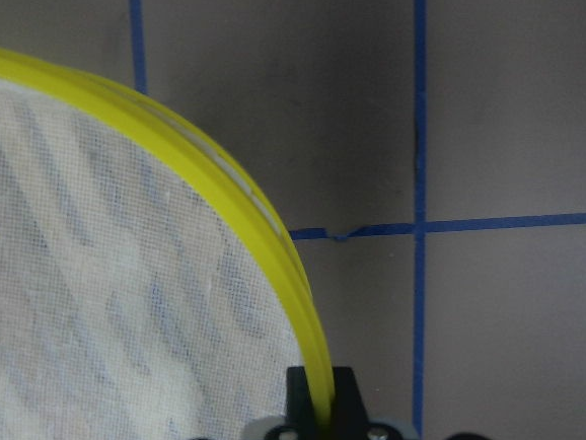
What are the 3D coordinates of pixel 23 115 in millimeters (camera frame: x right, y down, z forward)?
(-81, -31, 139)

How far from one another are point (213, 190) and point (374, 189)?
0.308m

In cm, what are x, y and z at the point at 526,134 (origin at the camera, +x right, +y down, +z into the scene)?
(20.4, -7.5, 41.1)

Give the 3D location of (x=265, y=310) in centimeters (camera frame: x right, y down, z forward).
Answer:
(-0.9, 3.0, 15.4)

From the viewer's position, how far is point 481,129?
40.9 centimetres

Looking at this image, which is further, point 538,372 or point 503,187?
point 538,372

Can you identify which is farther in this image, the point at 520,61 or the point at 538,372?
the point at 538,372

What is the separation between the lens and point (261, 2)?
1.263 ft

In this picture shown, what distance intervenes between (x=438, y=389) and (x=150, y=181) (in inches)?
15.38

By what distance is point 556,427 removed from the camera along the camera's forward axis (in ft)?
1.501

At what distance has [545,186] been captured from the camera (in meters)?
0.419

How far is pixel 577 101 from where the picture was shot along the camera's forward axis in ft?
1.342

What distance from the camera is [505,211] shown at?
42.1 cm

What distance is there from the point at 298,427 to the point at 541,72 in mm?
399

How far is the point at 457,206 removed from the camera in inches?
16.48

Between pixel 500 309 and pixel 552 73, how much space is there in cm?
21.4

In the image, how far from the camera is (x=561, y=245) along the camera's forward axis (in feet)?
1.406

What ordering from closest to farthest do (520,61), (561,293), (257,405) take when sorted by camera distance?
(257,405)
(520,61)
(561,293)

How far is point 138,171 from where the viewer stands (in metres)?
0.145

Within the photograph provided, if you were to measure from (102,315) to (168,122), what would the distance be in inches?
2.90

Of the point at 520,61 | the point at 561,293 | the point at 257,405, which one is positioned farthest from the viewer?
the point at 561,293

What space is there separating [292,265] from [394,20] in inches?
12.99

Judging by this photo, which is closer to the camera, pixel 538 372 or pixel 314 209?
pixel 314 209
